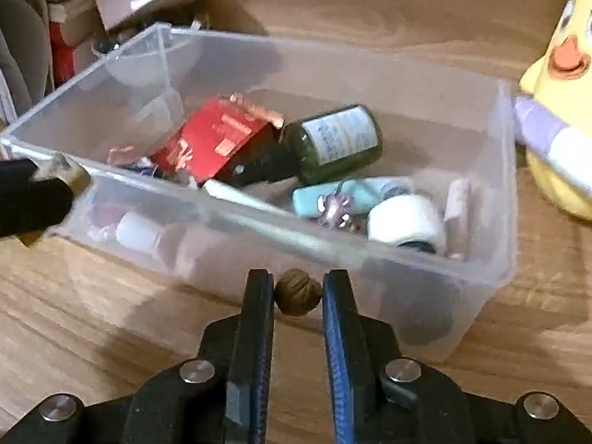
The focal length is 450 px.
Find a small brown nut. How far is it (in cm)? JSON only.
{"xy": [298, 292], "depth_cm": 12.7}
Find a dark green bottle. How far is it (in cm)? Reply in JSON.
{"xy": [337, 143], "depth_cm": 26.7}
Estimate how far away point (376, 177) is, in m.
0.28
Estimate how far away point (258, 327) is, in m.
0.10
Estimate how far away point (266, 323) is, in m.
0.10
